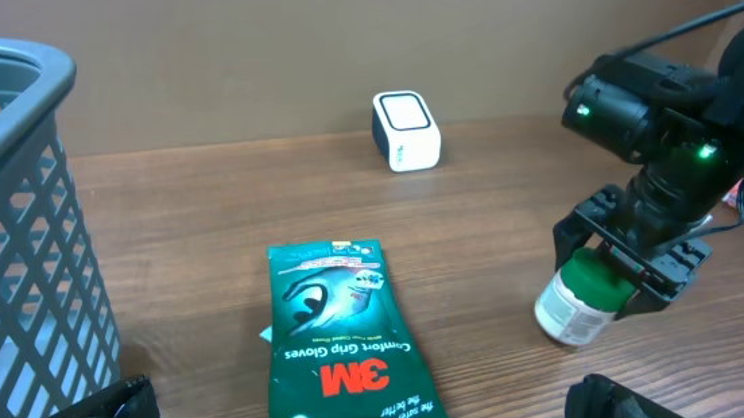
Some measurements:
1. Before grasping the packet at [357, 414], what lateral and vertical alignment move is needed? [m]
Left 0.009 metres, down 0.195 metres.
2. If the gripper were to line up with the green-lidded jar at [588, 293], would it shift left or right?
Right.
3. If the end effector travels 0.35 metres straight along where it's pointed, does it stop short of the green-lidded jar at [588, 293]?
No.
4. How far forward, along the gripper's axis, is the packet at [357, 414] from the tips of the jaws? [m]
0.173 metres.
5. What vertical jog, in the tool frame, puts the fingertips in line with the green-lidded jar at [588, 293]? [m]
Down 0.144 metres.
